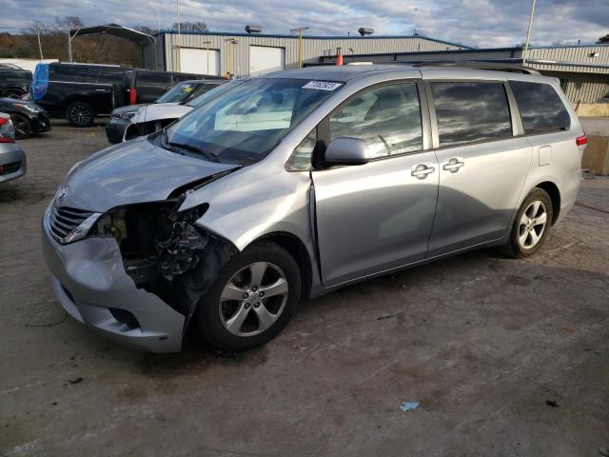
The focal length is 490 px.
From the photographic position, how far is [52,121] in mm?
17562

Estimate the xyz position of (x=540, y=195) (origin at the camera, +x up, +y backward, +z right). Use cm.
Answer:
(32, -472, 228)

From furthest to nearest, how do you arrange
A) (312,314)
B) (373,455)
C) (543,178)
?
(543,178)
(312,314)
(373,455)

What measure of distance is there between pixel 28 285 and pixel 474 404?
346 cm

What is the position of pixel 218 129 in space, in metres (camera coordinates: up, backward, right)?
(0.74, -3.70, -0.65)

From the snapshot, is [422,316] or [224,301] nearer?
[224,301]

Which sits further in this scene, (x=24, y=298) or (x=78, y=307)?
(x=24, y=298)

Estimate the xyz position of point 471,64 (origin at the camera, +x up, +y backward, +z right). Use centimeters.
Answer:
(147, -439, 150)

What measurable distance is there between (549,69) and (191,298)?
35199 millimetres

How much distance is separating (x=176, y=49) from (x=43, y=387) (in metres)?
34.7

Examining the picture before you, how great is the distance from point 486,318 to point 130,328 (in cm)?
258

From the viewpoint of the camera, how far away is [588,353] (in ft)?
10.9

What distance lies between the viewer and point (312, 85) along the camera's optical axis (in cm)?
360

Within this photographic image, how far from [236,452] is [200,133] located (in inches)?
91.5

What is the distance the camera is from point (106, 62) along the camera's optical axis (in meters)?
48.4

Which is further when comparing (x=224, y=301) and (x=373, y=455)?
(x=224, y=301)

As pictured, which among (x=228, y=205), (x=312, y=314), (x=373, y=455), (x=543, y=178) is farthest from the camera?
(x=543, y=178)

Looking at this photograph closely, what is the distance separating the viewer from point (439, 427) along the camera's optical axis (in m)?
2.57

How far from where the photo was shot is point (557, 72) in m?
32.3

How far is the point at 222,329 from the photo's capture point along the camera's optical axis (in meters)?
2.93

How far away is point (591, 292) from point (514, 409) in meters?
2.12

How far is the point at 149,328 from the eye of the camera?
2777 millimetres

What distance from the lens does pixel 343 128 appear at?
338cm
